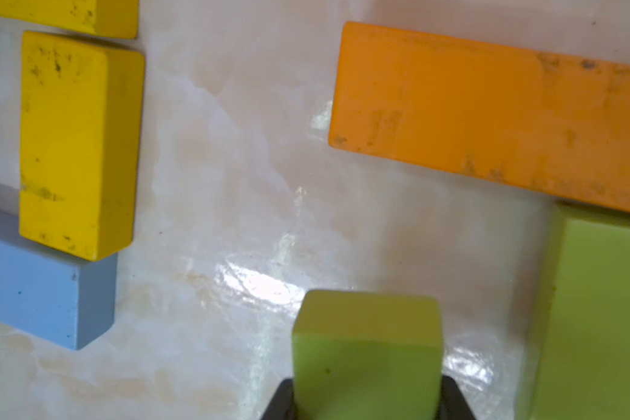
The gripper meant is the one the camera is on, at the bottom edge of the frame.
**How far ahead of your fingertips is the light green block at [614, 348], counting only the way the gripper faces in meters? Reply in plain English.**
0.006 m forward.

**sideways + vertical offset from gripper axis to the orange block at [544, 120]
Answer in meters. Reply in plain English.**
In the end effector's frame, pointing the fingers straight at the orange block at [544, 120] calls for a shift of 0.041 m to the right and 0.058 m up.

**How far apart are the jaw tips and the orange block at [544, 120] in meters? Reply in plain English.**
Something like 0.074 m.

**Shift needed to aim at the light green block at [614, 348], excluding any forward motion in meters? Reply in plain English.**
It needs 0.059 m to the right and 0.012 m up.

